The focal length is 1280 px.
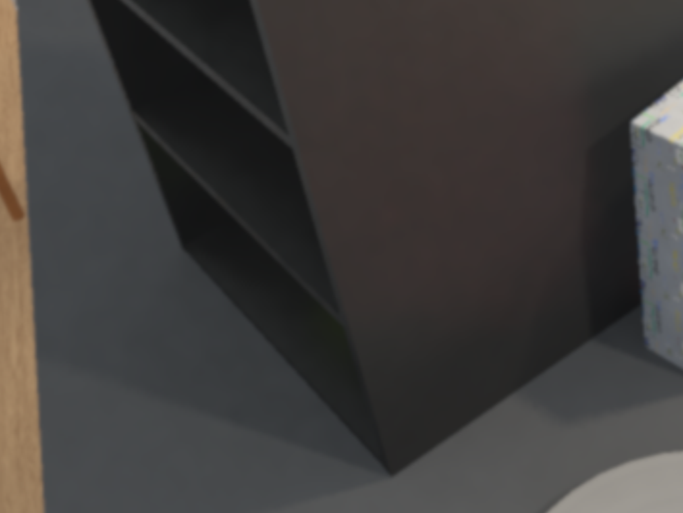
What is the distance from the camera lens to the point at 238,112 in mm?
998

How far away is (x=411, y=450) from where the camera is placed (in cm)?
91.0

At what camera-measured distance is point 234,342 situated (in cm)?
104.2

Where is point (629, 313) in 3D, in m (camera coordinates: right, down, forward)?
(0.222, 0.044, 0.977)

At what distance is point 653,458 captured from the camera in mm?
852

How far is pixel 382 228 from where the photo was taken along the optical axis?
30.71 inches

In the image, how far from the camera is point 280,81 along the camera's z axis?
0.681 metres

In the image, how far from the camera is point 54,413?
1026 millimetres

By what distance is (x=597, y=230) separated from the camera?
2.952 feet

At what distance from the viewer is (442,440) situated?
0.924 meters
